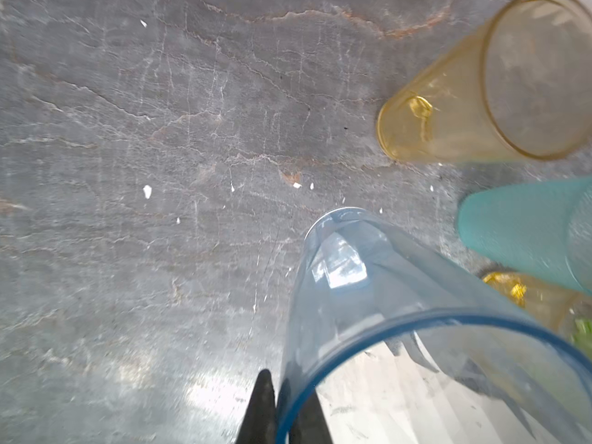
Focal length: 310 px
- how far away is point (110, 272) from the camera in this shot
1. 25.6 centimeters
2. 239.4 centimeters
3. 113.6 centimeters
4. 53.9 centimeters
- 1.
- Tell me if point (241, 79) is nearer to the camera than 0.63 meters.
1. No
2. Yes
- 2.
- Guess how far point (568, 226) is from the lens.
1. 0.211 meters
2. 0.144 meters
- 1.
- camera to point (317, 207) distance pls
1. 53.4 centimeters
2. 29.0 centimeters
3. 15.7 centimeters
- 2.
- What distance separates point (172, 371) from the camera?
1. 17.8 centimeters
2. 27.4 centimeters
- 2.
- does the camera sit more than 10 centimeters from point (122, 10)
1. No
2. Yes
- 2.
